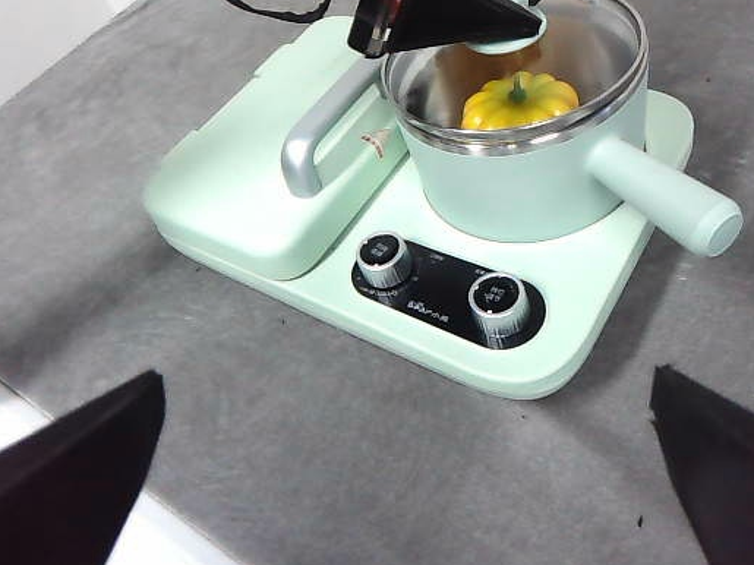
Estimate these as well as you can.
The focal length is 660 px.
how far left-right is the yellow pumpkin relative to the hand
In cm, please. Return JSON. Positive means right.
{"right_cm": 7.5}

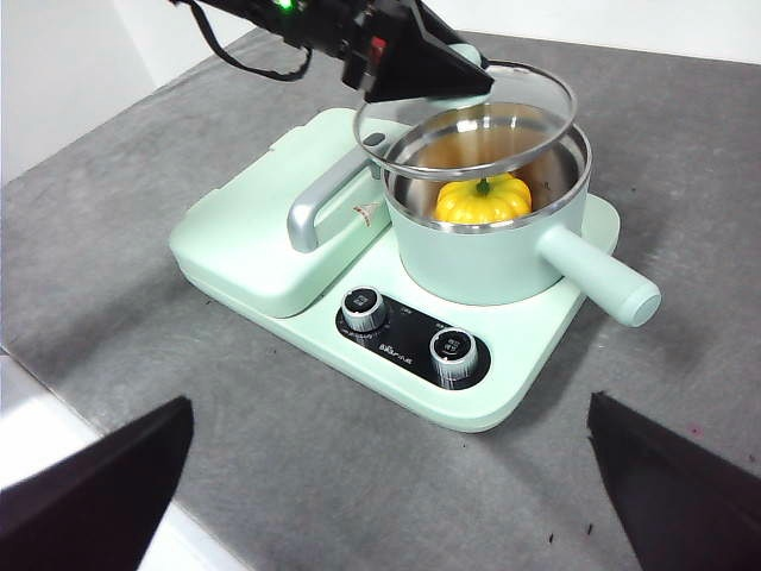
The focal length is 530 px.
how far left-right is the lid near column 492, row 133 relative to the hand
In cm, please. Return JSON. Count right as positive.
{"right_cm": 7.7}

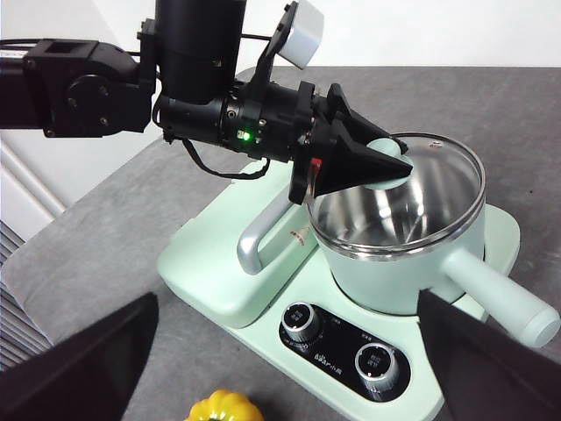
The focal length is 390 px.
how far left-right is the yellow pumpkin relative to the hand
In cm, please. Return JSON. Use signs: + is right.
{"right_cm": -5.8}

